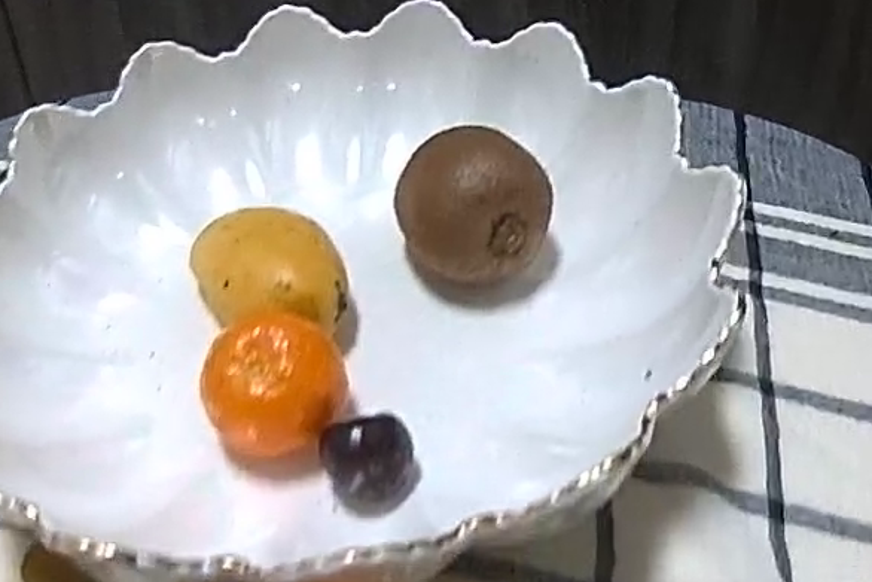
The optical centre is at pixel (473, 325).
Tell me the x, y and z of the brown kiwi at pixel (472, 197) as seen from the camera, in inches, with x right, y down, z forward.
(-0.1, -2.0, 12.6)
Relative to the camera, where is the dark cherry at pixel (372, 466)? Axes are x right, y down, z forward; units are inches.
(-1.3, 1.4, 10.6)
